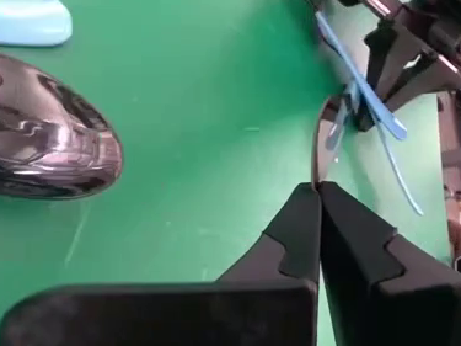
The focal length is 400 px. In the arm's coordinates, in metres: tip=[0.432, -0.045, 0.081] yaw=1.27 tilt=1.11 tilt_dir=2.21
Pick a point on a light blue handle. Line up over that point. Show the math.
Light blue handle: at (12, 19)
Going straight down, the gripper lands at: (159, 238)
Error right in the picture ~ -0.070 m
Error up in the picture ~ 0.060 m
Picture right, in the arm's axes = (cos(yaw), sin(yaw)) = (cos(1.27), sin(1.27)) = (0.296, 0.955)
Picture up, in the arm's axes = (-sin(yaw), cos(yaw)) = (-0.955, 0.296)
Move = error right * picture right + error up * picture up = -0.070 * (0.296, 0.955) + 0.060 * (-0.955, 0.296) = (-0.078, -0.049) m
Goal = tip + move = (0.432, -0.045) + (-0.078, -0.049) = (0.354, -0.094) m
Distance to move = sqrt((-0.078)**2 + (-0.049)**2) = 0.092 m
Lined up before moving (within 0.02 m)? 0.092 >= 0.02, so no
